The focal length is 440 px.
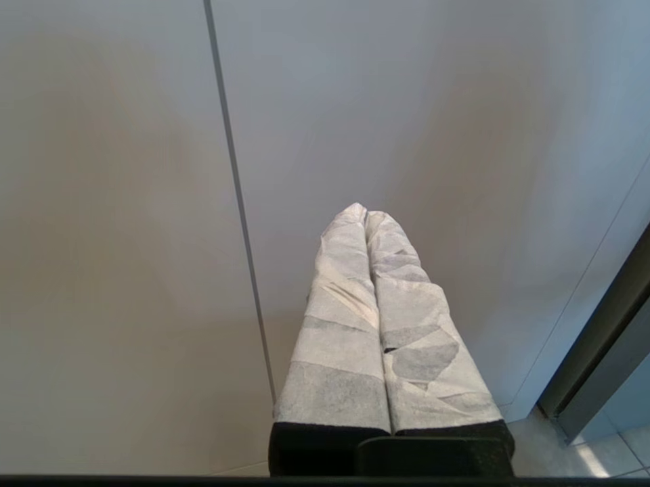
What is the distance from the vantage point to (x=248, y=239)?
0.437 meters

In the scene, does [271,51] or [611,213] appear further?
[611,213]

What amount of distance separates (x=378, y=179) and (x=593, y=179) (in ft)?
0.859

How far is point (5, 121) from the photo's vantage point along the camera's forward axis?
12.29 inches

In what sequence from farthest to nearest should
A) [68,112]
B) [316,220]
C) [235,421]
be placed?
[235,421] > [316,220] > [68,112]

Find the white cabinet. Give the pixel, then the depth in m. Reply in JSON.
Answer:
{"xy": [61, 202], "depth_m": 0.363}

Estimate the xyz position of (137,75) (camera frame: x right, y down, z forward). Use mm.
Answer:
(-133, -120, 313)

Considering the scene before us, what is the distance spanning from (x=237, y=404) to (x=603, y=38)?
0.612 meters

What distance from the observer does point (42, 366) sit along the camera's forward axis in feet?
1.602

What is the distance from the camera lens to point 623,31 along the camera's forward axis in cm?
38.0

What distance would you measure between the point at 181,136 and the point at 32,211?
0.463ft

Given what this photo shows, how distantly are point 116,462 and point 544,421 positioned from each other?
833 millimetres

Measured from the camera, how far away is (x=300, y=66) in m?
0.336

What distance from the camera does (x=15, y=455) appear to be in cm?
58.9

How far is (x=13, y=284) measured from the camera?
0.406 meters

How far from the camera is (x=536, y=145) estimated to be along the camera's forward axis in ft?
1.448

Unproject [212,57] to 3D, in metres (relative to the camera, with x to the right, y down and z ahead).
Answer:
(-0.081, -0.134, 0.317)

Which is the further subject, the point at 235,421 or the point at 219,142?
the point at 235,421
